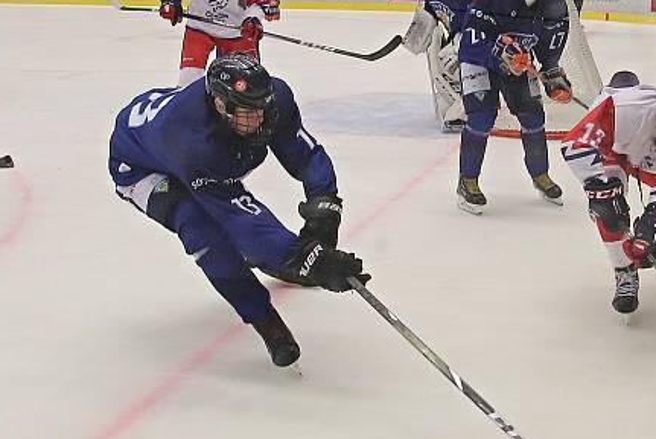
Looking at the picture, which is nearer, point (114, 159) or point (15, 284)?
point (114, 159)

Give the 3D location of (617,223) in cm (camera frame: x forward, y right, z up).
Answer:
(437, 94, -1)

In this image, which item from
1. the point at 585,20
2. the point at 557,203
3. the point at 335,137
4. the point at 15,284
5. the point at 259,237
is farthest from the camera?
the point at 585,20

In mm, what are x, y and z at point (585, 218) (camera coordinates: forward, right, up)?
(6078, 1167, 4)

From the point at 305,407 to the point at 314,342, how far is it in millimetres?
556

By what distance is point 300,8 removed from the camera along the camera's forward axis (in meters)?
16.9

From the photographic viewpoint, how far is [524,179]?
272 inches

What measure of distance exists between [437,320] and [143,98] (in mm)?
1278

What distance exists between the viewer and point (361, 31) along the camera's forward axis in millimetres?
14110

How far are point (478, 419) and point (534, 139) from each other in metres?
2.71

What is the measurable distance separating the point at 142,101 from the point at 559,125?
4.27m

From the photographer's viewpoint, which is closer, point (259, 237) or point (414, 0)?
point (259, 237)

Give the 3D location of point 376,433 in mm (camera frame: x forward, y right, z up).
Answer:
(3675, 133, -584)

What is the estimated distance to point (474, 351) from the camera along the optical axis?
4.32m

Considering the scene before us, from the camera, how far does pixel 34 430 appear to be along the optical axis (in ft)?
12.1

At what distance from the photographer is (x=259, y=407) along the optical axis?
3.85 meters

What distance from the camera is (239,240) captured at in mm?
3758

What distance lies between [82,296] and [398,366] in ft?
4.48

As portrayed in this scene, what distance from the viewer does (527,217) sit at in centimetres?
612

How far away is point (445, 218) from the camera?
19.9 feet

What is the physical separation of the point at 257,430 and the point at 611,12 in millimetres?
12346

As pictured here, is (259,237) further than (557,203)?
No

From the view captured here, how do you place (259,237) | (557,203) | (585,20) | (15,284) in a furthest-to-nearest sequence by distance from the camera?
(585,20)
(557,203)
(15,284)
(259,237)
